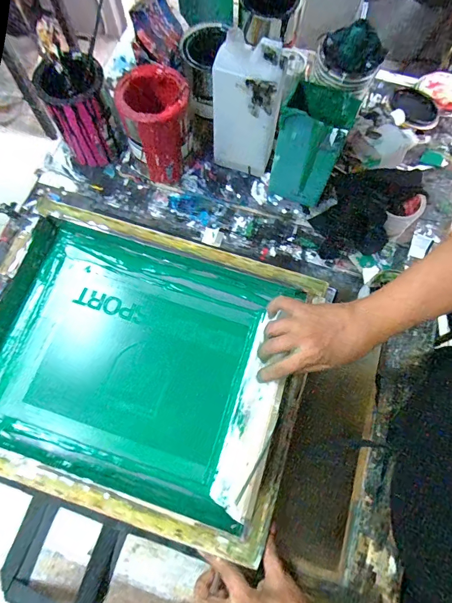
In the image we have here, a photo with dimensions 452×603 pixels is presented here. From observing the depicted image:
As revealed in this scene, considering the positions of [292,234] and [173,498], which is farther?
[292,234]

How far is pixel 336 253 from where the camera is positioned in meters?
0.64

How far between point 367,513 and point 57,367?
50.4cm

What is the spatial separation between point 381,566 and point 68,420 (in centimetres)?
48.0

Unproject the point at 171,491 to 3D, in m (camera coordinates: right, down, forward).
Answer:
(-0.075, 0.262, 0.501)

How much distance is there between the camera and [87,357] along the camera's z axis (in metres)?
0.57

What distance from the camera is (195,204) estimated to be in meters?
0.66

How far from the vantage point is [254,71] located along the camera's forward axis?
487mm

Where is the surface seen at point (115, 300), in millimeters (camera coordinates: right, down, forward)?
(-183, -2, 601)

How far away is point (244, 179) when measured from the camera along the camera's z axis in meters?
0.66

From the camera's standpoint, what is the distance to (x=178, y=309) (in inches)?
23.40

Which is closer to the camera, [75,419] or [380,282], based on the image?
[75,419]

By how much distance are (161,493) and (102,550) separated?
11.1cm

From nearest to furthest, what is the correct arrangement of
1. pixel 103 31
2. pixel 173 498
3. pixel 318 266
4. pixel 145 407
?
pixel 173 498 → pixel 145 407 → pixel 318 266 → pixel 103 31

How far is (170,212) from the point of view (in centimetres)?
66.0

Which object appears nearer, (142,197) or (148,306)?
(148,306)

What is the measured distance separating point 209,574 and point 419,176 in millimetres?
727

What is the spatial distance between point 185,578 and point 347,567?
0.22 m

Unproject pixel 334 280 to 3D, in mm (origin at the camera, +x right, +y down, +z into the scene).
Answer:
(186, -36, 624)

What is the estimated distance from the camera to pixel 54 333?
0.58 meters

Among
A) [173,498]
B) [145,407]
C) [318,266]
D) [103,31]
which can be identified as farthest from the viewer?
[103,31]

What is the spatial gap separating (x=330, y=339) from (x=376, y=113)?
1.473 ft

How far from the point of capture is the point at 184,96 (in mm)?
544
